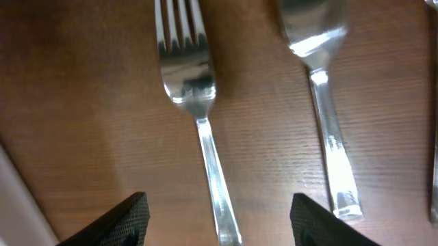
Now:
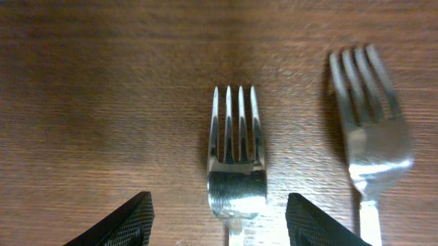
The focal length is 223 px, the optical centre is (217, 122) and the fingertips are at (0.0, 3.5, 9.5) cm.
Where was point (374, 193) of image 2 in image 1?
[320, 67]
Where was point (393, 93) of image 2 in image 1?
out of view
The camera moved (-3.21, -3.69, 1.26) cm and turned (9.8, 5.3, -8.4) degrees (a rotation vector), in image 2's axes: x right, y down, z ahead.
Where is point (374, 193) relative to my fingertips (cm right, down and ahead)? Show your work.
Match in image 1: (320, 67)
Lens distortion: small
Without the rotation = (320, 67) rotated by (-9.8, -5.3, 8.4) degrees = (298, 121)
Shift in x = 298 - 374 = -76 px
Pixels from centre = 298 - 217 = 81 px
Depth = (focal length * move right - pixels from centre * move ahead) / shift = (223 * (-3.21) - 81 * 1.26) / (-76) = (-715.83 - 102.06) / (-76) = -817.89 / (-76) = 10.8 cm
Right of the camera = (x - centre x) * depth / focal length = (374 - 217) * 10.8 / 223 = 7.6 cm
Down from the camera = (y - centre y) * depth / focal length = (193 - 122) * 10.8 / 223 = 3.4 cm
From the fingertips = (right, down, depth) - fingertips = (7.6, 3.4, 10.8) - (0.0, 3.5, 9.5) = (7.6, -0.1, 1.3) cm
If I closed now, would that point be between the fingertips? no
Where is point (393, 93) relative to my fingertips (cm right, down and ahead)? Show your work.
Match in image 1: out of view, so can't triangulate
Estimated depth ≈ 9.5 cm
Right of the camera = (x - centre x) * depth / focal length = (393 - 217) * 9.5 / 223 = 7.5 cm
Down from the camera = (y - centre y) * depth / focal length = (93 - 122) * 9.5 / 223 = -1.2 cm
From the fingertips = (right, down, depth) - fingertips = (7.5, -1.2, 9.5) - (0.0, 3.5, 9.5) = (7.5, -4.7, 0.0) cm
If I closed now, would that point be between the fingertips? no
